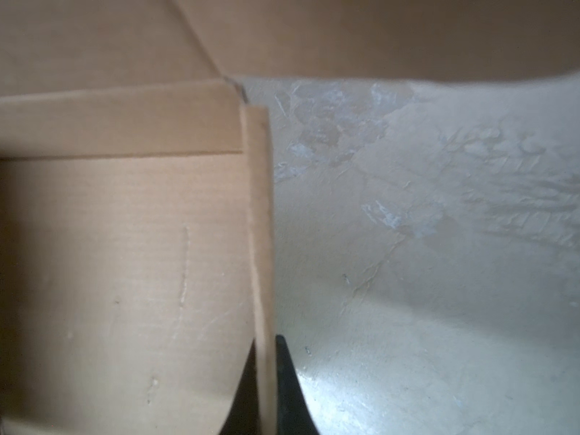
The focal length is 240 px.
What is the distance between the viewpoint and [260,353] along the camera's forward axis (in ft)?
0.22

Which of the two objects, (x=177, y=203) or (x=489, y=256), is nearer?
(x=177, y=203)

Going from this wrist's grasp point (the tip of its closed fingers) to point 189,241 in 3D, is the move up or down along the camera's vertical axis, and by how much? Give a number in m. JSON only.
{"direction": "up", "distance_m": 0.039}

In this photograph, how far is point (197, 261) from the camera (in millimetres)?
110

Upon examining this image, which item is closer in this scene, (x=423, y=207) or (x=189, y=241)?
(x=189, y=241)

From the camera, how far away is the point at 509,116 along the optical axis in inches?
6.41

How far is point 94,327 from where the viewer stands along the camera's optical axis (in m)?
0.12

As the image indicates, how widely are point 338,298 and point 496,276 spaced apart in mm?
91

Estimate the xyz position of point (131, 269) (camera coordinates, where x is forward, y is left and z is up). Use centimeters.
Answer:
(11.4, 7.8, -2.4)

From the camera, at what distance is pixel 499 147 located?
16.2cm

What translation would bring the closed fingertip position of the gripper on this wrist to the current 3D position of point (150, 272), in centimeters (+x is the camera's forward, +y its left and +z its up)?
(1.9, 5.8, 2.4)

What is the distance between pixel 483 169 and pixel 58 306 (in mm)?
255

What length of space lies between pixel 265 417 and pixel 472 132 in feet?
0.61

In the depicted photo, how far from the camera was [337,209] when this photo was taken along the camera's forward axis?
0.584ft

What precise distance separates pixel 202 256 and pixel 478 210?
0.16 metres

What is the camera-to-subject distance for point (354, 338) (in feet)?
0.55

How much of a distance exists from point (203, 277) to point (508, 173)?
184 mm

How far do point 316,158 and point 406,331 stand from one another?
12.2 cm

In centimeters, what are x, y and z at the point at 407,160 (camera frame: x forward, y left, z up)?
(17.2, -7.8, 3.6)

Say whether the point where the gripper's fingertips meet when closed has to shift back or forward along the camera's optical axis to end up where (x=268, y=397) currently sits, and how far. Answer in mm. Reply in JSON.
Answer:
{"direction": "back", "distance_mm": 29}

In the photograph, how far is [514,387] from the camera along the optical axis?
5.85 inches

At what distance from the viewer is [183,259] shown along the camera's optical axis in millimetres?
111

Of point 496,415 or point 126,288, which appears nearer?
point 126,288

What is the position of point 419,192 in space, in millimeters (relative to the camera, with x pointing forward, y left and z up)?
(168, -83, 15)

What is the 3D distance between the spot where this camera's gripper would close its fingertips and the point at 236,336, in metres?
0.02
